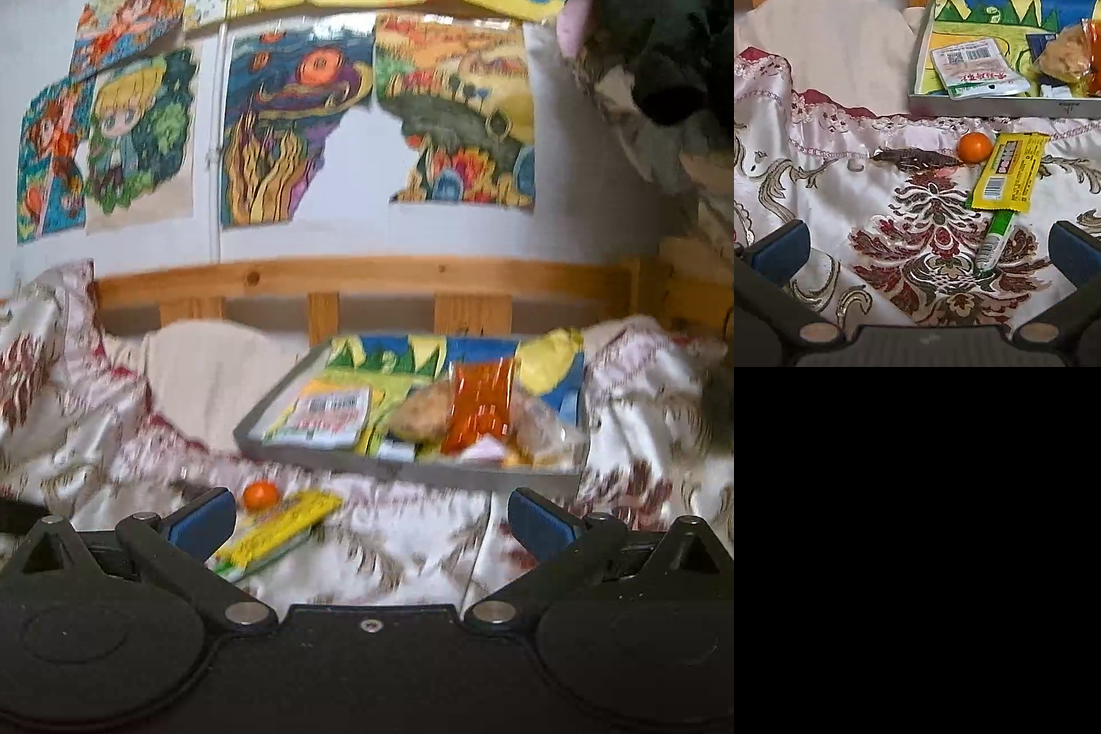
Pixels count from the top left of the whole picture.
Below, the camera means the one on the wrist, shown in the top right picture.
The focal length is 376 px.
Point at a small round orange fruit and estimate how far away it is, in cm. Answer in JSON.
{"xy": [974, 147], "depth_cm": 37.3}
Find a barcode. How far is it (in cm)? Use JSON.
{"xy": [993, 187], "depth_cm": 32.9}
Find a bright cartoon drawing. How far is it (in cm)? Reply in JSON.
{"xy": [996, 37], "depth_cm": 53.8}
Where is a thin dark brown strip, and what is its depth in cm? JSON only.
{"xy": [917, 158], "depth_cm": 37.2}
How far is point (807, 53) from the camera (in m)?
0.478
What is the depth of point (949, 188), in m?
0.349
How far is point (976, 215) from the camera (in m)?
0.330
